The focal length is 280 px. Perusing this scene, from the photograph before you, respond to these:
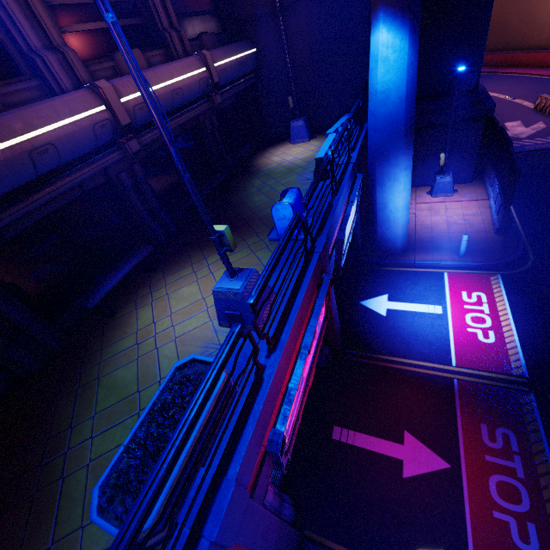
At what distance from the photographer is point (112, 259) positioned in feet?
28.5

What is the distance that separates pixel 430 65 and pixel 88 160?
15.2m

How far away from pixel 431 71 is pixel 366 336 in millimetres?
12959

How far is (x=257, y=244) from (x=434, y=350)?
6783 millimetres

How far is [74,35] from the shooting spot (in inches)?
291

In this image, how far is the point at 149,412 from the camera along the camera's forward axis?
161 inches

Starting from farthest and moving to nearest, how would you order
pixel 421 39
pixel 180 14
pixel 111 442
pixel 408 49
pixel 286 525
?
1. pixel 421 39
2. pixel 180 14
3. pixel 408 49
4. pixel 286 525
5. pixel 111 442

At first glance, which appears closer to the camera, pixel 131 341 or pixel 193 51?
pixel 131 341

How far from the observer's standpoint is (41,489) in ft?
14.7

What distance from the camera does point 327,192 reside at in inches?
348

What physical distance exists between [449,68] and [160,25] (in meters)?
12.6

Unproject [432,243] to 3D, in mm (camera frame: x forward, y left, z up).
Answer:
(12562, -7204, 1433)

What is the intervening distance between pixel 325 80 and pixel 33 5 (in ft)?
37.6

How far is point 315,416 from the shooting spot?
28.0 ft

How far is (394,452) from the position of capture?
734 cm

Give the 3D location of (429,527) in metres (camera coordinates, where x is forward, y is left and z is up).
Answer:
(6.17, -3.46, -5.66)

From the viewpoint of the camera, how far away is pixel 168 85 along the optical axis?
28.7 feet

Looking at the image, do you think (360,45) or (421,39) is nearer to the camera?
(421,39)

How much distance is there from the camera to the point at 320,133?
14.8 m

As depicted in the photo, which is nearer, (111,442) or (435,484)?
(111,442)

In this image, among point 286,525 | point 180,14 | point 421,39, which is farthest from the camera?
point 421,39

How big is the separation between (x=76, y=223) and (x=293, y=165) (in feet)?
28.4

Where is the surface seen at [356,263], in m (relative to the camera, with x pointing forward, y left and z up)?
(13.12, -3.88, 0.55)
